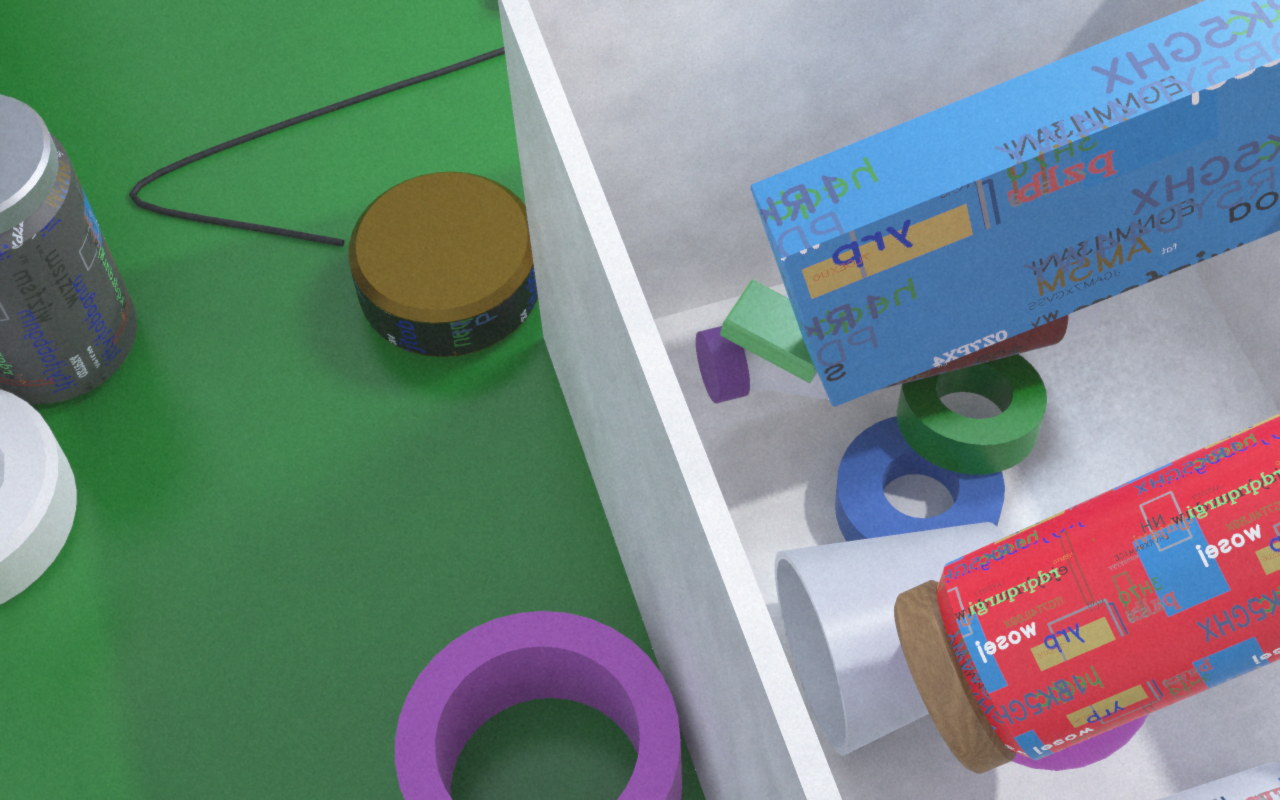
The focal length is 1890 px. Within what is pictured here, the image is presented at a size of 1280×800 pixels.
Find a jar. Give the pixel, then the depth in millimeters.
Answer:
(1104, 607), 561 millimeters

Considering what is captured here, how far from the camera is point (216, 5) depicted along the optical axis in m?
0.978

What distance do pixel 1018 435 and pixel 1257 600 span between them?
0.226 metres

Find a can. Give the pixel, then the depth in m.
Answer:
(444, 264), 0.838 m

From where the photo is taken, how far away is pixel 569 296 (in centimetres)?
71.6

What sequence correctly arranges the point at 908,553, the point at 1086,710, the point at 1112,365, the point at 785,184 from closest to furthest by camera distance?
the point at 1086,710
the point at 785,184
the point at 908,553
the point at 1112,365

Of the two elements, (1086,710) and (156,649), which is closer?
(1086,710)

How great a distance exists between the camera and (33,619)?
0.789 m

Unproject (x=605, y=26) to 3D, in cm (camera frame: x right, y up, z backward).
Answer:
(-1.3, 13.7, -69.4)

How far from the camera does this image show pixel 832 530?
79.5cm

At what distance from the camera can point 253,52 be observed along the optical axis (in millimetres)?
959

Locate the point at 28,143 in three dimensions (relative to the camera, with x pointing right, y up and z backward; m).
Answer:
(-0.244, 0.103, -0.757)

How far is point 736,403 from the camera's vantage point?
0.831m

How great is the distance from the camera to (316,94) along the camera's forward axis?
94.2 cm

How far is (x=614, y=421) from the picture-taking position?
68.7 centimetres

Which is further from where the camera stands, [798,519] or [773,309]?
[798,519]

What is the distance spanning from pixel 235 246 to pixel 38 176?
151 mm

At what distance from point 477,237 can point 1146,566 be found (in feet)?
1.255

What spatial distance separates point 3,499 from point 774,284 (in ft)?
1.139
